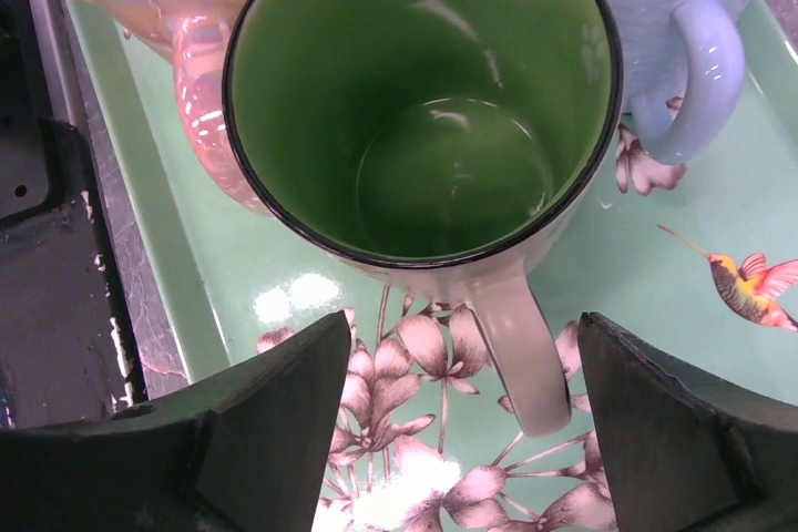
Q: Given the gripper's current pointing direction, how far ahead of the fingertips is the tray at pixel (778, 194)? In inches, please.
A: 3.3in along the approach axis.
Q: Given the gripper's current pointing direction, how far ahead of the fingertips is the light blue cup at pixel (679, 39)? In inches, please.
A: 3.6in along the approach axis.
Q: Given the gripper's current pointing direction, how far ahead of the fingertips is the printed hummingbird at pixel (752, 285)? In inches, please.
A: 1.9in along the approach axis.
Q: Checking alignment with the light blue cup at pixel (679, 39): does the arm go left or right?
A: Right, that's it.
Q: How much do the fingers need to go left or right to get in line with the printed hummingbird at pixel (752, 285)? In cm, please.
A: Maybe 13.0cm to the right.
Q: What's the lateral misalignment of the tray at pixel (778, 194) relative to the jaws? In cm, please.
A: Probably 14.6cm to the right.
